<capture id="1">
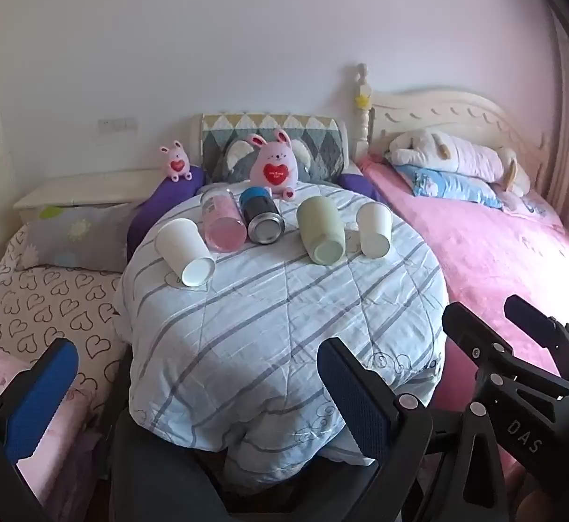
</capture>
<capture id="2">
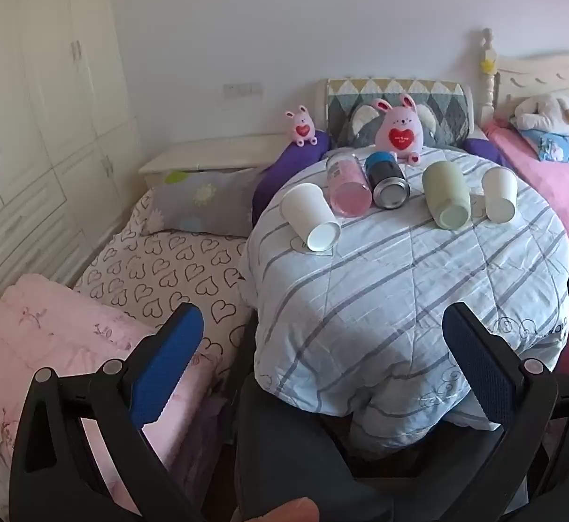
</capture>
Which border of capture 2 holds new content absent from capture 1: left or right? Left
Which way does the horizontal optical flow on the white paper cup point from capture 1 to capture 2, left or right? Right
